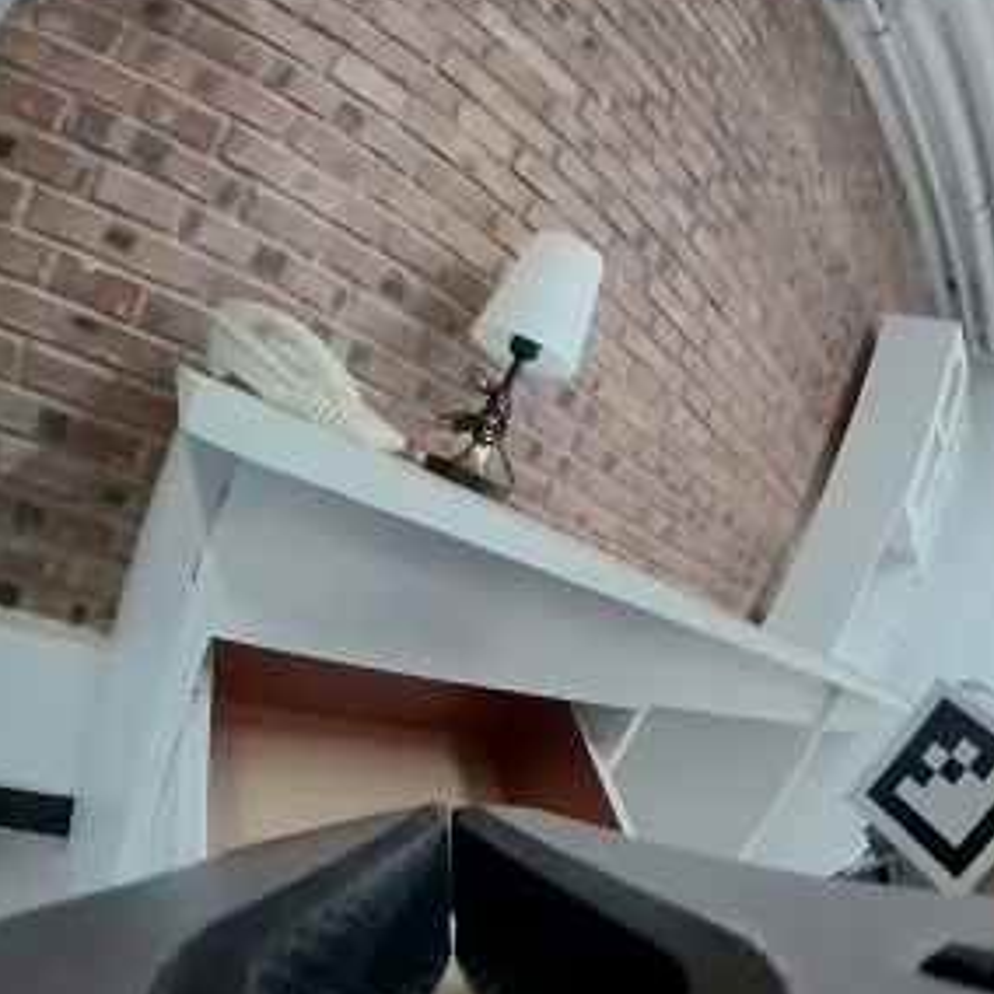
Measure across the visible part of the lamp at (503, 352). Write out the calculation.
Physical size ≈ 13.5 cm
Edge pixels: (472, 337), (557, 380)
Size in pixels = √((557 - 472)² + (380 - 337)²) = 95 px
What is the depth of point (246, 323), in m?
0.497
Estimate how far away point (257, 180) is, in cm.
56.5
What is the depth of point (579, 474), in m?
0.994
